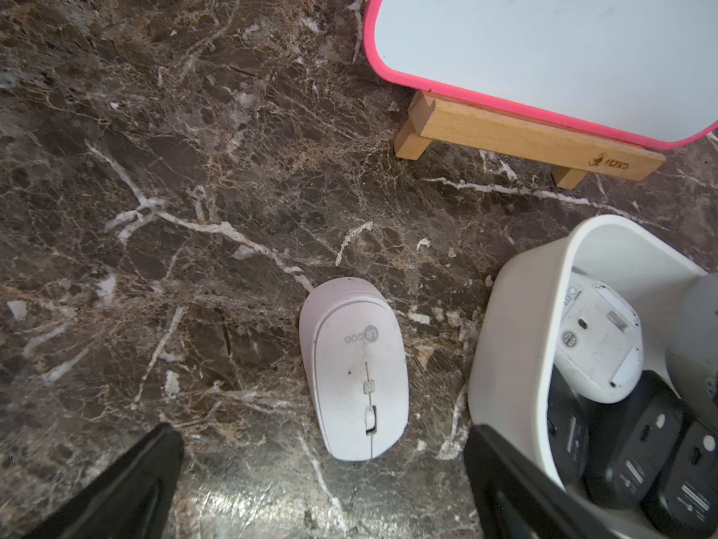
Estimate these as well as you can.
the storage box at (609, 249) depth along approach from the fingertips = 12cm
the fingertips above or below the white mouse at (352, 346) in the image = below
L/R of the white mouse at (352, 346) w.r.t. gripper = right
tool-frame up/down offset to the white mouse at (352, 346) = 2cm down
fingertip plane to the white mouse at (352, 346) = 6cm
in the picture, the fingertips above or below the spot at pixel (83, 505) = above
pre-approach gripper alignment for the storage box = 19cm right, 1cm up
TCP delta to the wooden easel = 7cm right, 8cm up, 12cm forward
